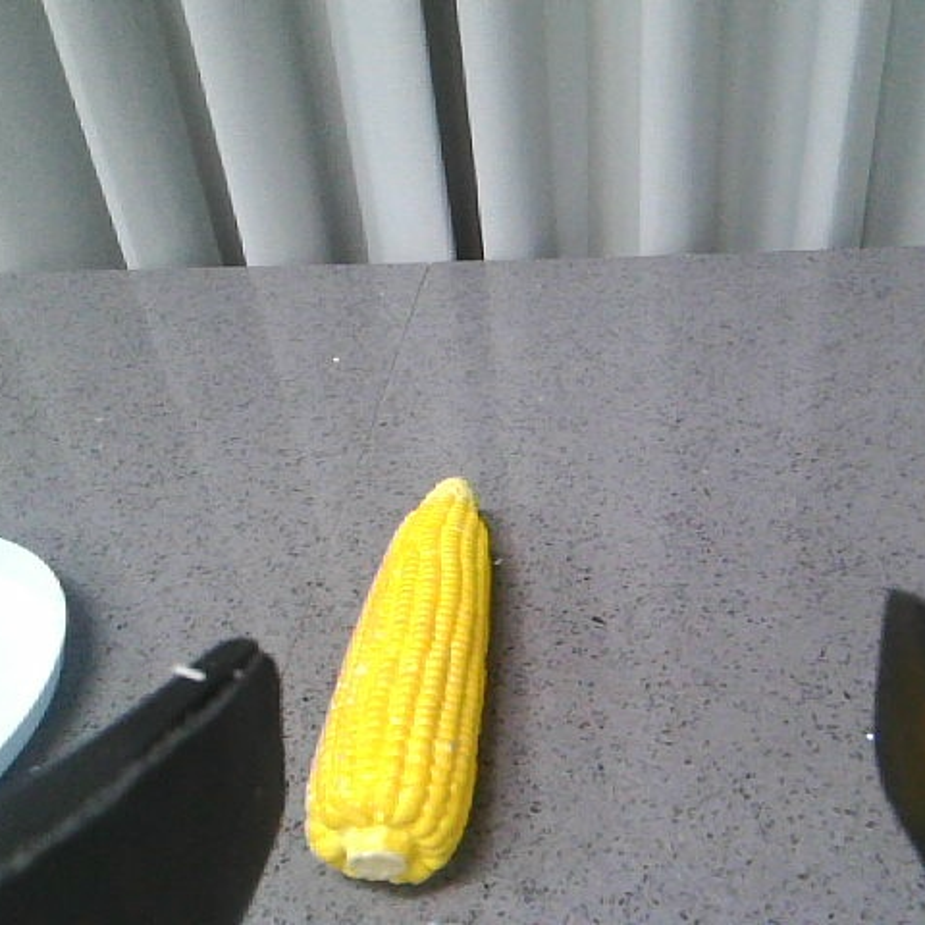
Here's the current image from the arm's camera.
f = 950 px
breadth of the corn ... 50mm
the corn camera distance ... 309mm
